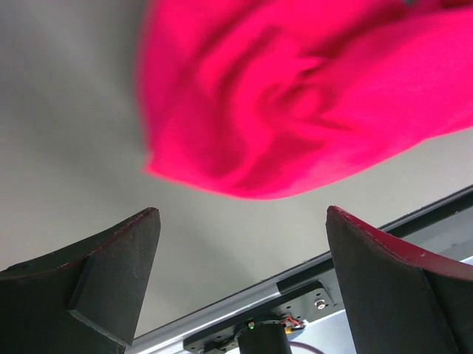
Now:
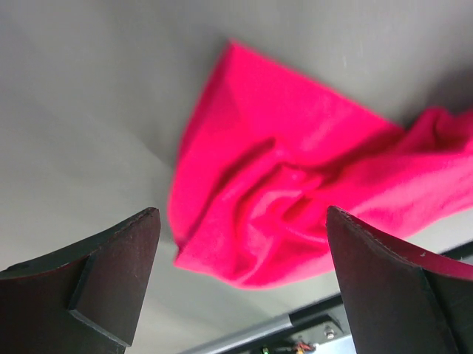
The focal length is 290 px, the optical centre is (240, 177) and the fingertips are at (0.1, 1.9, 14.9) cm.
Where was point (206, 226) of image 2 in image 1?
[185, 108]
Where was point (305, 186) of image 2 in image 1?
[301, 64]
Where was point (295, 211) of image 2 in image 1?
[290, 99]
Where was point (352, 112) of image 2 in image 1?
out of view
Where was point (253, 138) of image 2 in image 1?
out of view
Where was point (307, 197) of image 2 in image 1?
[303, 80]
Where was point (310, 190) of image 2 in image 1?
[306, 70]
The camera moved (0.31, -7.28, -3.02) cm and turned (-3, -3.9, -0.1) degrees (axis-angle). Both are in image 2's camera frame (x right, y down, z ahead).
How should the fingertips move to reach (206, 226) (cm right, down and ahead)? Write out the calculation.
In image 1: (185, 108)
Lens distortion: small
With the camera's turn undone = (185, 108) rotated by (3, 3.9, 0.1) degrees = (205, 92)
Parallax in y = 92 - 226 = -134 px
Pixels from centre = 92 - 177 = -85 px
Depth = (focal length * move down - pixels from centre * move ahead) / parallax = (290 * (-7.28) - (-85) * (-3.02)) / (-134) = (-2111.2 - 256.7) / (-134) = -2367.9 / (-134) = 17.7 cm
Right of the camera = (x - centre x) * depth / focal length = (206 - 240) * 17.7 / 290 = -2.1 cm
Down from the camera = (y - centre y) * depth / focal length = (226 - 177) * 17.7 / 290 = 3.0 cm
Offset = (right, down, depth) - fingertips = (-2.1, 3.0, 17.7) - (0.1, 1.9, 14.9) = (-2.2, 1.1, 2.8) cm
Would the fingertips close on that exact spot? no
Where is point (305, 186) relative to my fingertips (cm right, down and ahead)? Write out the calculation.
In image 1: (301, 64)
Lens distortion: small
With the camera's turn undone = (301, 64) rotated by (3, 3.9, 0.1) degrees = (324, 44)
Parallax in y = 44 - 186 = -142 px
Pixels from centre = 44 - 177 = -133 px
Depth = (focal length * move down - pixels from centre * move ahead) / parallax = (290 * (-7.28) - (-133) * (-3.02)) / (-142) = (-2111.2 - 401.66) / (-142) = -2512.86 / (-142) = 17.7 cm
Right of the camera = (x - centre x) * depth / focal length = (305 - 240) * 17.7 / 290 = 4.0 cm
Down from the camera = (y - centre y) * depth / focal length = (186 - 177) * 17.7 / 290 = 0.5 cm
Offset = (right, down, depth) - fingertips = (4.0, 0.5, 17.7) - (0.1, 1.9, 14.9) = (3.9, -1.4, 2.8) cm
Would the fingertips close on that exact spot? no
